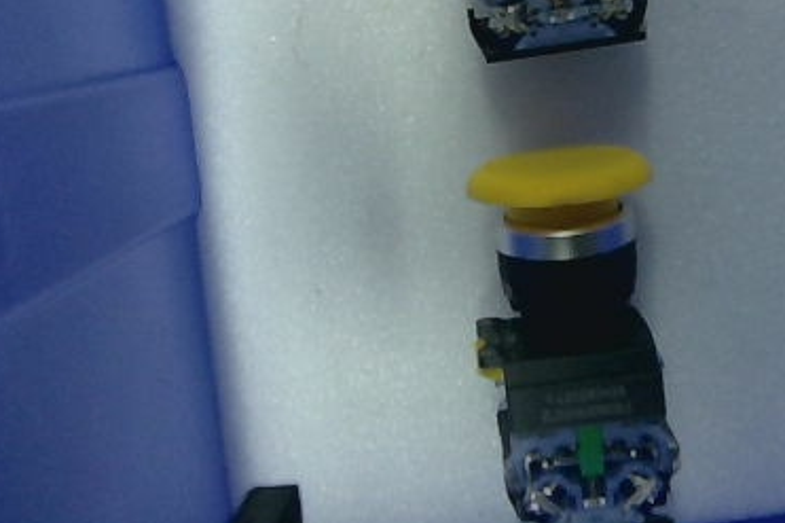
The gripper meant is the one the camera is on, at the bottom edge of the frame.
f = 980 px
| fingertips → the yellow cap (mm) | 55 |
